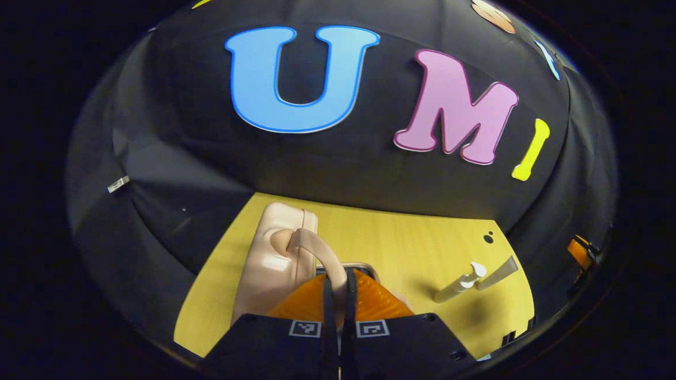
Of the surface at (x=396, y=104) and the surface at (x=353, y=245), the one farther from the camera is the surface at (x=353, y=245).
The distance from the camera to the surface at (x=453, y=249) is 0.548 m.
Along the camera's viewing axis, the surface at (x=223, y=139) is 0.448 m out.
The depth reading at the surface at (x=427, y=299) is 0.390 m.
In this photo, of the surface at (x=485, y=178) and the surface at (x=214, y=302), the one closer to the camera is the surface at (x=214, y=302).
